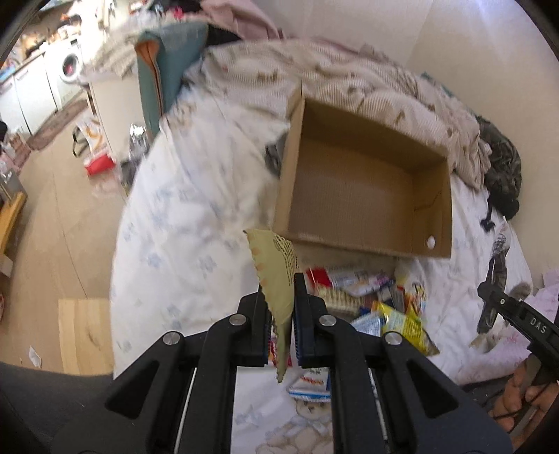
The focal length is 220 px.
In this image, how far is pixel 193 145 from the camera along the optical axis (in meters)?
0.376

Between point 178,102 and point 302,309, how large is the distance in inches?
22.72

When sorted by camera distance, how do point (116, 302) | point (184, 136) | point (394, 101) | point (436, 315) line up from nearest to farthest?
point (116, 302) < point (436, 315) < point (184, 136) < point (394, 101)

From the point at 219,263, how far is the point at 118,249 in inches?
6.32

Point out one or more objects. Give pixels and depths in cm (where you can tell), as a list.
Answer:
- empty cardboard box (360, 188): 34.9 cm
- yellow packet (276, 276)

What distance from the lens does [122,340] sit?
18.0 cm

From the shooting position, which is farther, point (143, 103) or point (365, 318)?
point (143, 103)

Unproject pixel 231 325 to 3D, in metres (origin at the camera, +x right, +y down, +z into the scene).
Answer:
(-0.018, 0.037, 0.072)

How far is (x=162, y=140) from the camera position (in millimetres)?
379

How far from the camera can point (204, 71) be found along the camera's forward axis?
51.3 cm

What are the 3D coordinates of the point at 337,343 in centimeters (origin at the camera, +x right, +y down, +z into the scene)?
(1.9, 3.9, 6.1)

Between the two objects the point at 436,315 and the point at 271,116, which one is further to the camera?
the point at 271,116

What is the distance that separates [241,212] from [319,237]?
0.123 metres

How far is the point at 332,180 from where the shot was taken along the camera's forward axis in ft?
1.119

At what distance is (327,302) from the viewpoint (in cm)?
24.1

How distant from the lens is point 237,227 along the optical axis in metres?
0.301

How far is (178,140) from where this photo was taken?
1.231 feet

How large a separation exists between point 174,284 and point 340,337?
0.235 m
